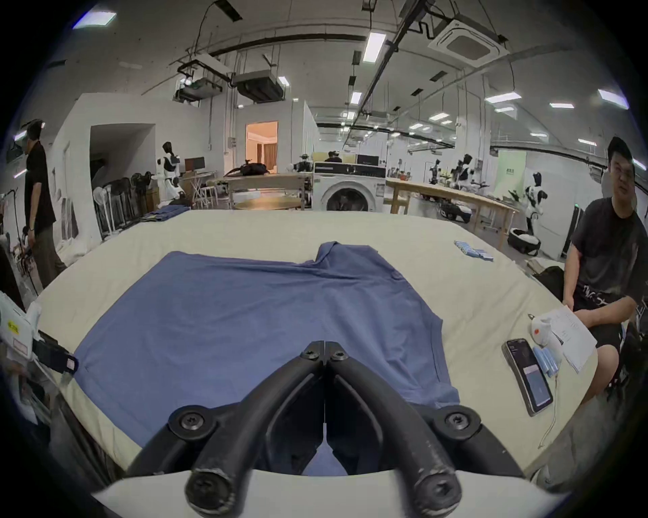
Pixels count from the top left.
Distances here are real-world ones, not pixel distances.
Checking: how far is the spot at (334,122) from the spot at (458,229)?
That's roughly 8.02 m.
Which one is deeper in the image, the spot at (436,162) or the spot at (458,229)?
The spot at (436,162) sits farther back.
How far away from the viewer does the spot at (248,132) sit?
5.30 m, roughly.
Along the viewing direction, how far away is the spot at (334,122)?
Approximately 6.71 m.
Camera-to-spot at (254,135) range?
I'd estimate 5.47 m.
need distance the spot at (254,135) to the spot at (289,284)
It's about 7.07 m.
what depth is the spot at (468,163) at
Approximately 3.03 m.
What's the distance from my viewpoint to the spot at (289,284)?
0.38 m or so.
